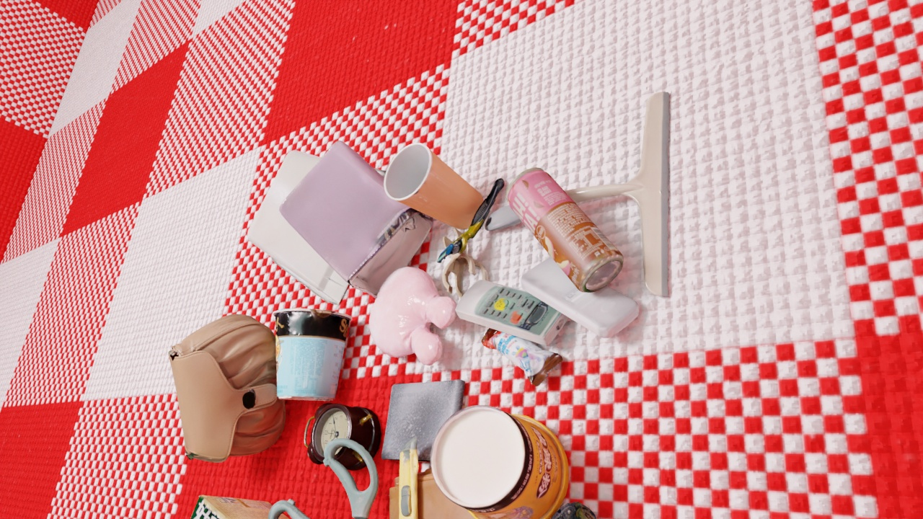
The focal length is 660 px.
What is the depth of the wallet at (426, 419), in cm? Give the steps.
Edge pixels: (388, 408), (461, 408)
Actual size across the view ≈ 8.9 cm
Size in pixels = 461 − 388 = 73 px
Depth = focal length × actual size ÷ size in pixels = 660 × 8.9 ÷ 73 = 80.5 cm
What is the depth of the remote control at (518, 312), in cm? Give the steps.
Edge pixels: (461, 296), (562, 327)
Actual size across the view ≈ 12.1 cm
Size in pixels = √((562 − 461)² + (327 − 296)²) = 106 px
Depth = focal length × actual size ÷ size in pixels = 660 × 12.1 ÷ 106 = 75.3 cm
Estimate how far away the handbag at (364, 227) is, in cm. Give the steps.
Edge pixels: (305, 174), (405, 266)
Actual size across the view ≈ 19.3 cm
Size in pixels = √((405 − 305)² + (266 − 174)²) = 136 px
Depth = focal length × actual size ÷ size in pixels = 660 × 19.3 ÷ 136 = 93.7 cm
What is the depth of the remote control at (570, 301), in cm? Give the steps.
Edge pixels: (525, 272), (629, 324)
Actual size across the view ≈ 12.5 cm
Size in pixels = √((629 − 525)² + (324 − 272)²) = 116 px
Depth = focal length × actual size ÷ size in pixels = 660 × 12.5 ÷ 116 = 71.1 cm
